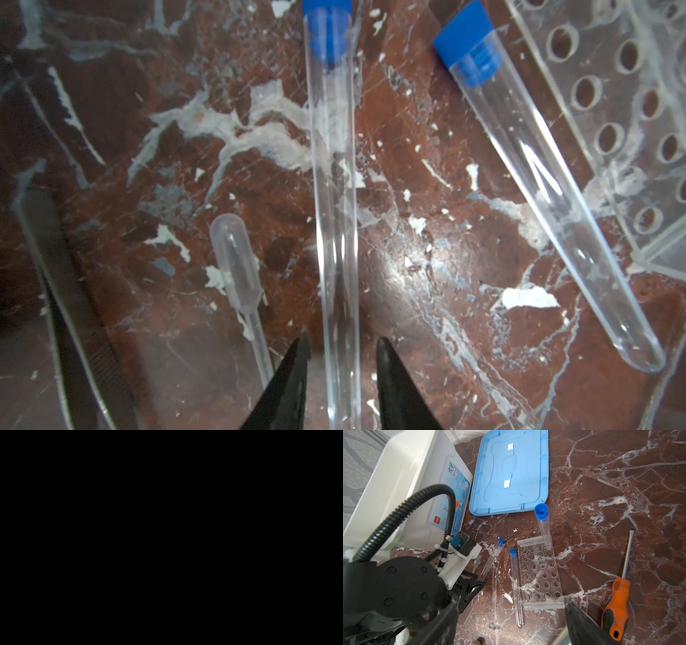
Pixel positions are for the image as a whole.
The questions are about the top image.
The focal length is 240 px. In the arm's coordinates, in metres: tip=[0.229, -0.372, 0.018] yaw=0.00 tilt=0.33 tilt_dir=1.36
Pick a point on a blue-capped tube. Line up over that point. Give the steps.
Blue-capped tube: at (336, 186)
Where the gripper would land: (338, 339)
Error right in the picture ≈ -0.001 m
Error up in the picture ≈ 0.061 m
Picture right, in the arm's axes = (cos(yaw), sin(yaw)) = (cos(0.00), sin(0.00)) = (1.000, 0.000)
Picture up, in the arm's axes = (-sin(yaw), cos(yaw)) = (0.000, 1.000)
Move = error right × picture right + error up × picture up = -0.001 × (1.000, 0.000) + 0.061 × (0.000, 1.000) = (-0.001, 0.061) m
New position = tip + move = (0.229, -0.372) + (-0.001, 0.061) = (0.228, -0.311) m
Distance to move = √((-0.001)² + 0.061²) = 0.061 m
Lined up before the move (within 0.02 m)? 0.061 ≥ 0.02, so no
